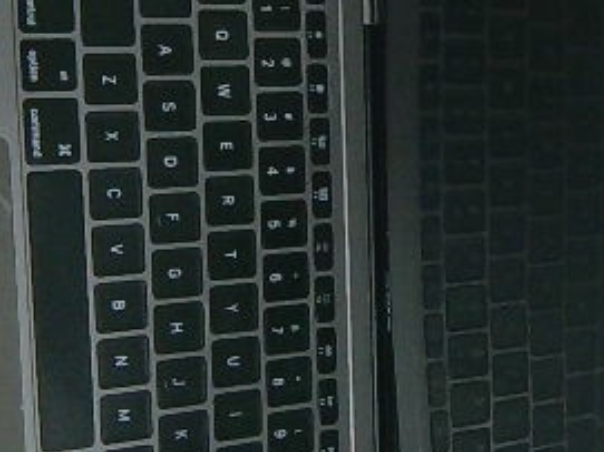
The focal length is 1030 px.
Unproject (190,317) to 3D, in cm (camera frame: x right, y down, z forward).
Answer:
(-3.8, 3.1, 37.4)

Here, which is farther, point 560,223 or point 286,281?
point 286,281

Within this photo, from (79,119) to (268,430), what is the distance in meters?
0.129

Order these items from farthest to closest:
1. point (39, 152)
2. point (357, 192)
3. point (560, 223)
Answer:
point (357, 192), point (39, 152), point (560, 223)

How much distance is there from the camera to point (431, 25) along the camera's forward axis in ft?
1.056

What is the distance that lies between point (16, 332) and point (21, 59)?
0.296 feet

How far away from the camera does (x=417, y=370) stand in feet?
1.177

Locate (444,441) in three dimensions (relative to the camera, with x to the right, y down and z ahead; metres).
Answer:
(0.046, 0.070, 0.338)

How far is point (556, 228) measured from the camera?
9.72 inches

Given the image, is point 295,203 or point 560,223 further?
point 295,203

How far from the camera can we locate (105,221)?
1.196 feet

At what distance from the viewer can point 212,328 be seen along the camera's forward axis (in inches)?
14.80

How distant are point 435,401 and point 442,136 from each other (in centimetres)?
8.9

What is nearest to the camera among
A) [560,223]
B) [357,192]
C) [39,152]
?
[560,223]

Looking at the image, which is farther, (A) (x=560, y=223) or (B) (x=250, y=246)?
(B) (x=250, y=246)

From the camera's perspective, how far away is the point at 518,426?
27.9 cm

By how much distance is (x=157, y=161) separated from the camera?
36.5 cm

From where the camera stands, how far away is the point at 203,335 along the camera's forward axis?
37.6 centimetres

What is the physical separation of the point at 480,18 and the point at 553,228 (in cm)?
6.9

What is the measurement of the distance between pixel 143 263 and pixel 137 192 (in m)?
0.025

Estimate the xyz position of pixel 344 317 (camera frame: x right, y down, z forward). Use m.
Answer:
(0.016, 0.033, 0.386)

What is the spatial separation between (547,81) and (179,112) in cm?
15.6

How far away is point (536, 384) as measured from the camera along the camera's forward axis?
26.6cm
